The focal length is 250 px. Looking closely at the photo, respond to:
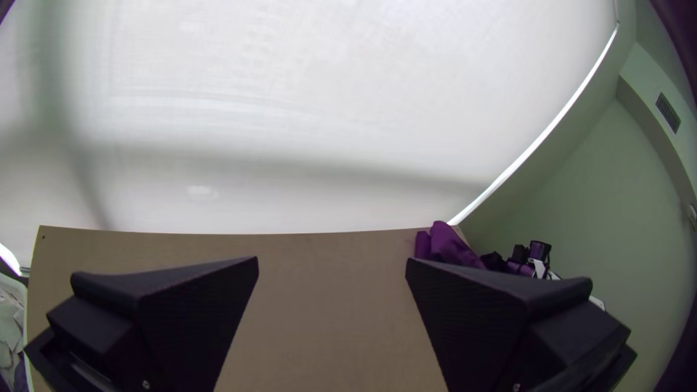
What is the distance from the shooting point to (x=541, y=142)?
2.434 ft

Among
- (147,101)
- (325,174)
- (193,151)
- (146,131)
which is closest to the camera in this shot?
(147,101)

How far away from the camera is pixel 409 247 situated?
0.646 meters

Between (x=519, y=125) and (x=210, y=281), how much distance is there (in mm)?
914

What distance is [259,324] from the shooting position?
36.7 cm

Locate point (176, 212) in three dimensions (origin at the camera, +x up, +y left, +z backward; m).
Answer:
(-0.025, 0.333, -0.469)

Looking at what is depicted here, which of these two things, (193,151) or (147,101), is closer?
(147,101)

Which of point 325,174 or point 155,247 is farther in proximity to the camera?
point 325,174

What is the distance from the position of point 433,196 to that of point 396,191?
8.12 inches

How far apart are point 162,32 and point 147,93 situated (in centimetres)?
9.4

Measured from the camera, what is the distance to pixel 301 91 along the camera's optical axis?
35.8cm

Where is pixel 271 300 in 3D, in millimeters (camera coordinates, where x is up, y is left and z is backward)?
(-175, 103, -405)

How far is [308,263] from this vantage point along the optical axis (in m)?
0.490

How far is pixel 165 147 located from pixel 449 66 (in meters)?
0.527

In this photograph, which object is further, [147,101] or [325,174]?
[325,174]

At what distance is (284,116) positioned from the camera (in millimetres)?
386

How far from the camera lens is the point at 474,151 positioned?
2.194 ft

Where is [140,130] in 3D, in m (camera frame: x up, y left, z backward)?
(0.109, 0.296, -0.295)

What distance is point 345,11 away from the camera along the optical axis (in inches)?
10.49

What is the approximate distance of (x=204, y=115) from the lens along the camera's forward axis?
32.9 centimetres

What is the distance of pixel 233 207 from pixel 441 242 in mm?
531

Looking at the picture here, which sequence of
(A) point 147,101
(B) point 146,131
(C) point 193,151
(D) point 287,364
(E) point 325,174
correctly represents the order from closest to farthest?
(A) point 147,101
(B) point 146,131
(D) point 287,364
(C) point 193,151
(E) point 325,174

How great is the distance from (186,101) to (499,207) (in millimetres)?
1864
